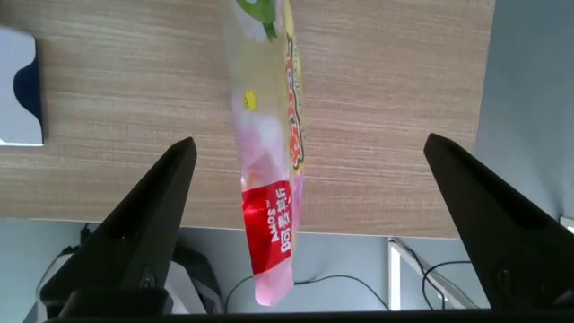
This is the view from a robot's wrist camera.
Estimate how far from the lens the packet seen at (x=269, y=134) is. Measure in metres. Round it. 0.12
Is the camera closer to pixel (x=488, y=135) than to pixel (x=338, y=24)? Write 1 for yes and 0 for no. 0
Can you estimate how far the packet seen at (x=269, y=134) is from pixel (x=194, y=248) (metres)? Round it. 1.12
